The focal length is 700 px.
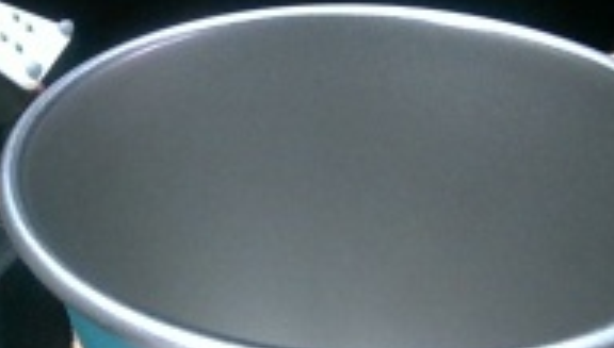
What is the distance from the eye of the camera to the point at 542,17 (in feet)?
4.74

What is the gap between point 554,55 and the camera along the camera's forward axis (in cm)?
10.3

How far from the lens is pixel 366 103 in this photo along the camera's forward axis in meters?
0.12

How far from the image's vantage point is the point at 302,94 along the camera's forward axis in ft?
0.40
